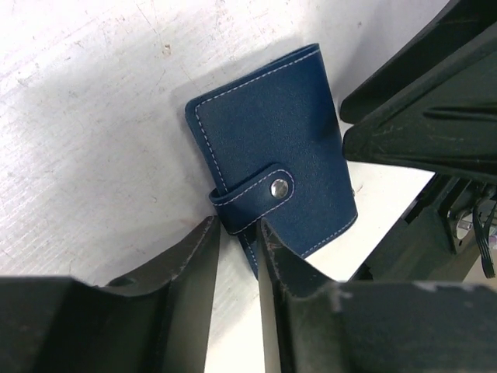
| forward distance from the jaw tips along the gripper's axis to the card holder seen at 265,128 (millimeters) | 29 |
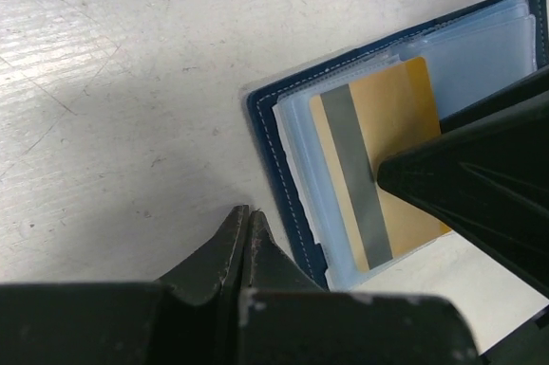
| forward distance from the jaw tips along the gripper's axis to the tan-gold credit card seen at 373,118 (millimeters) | 32 |
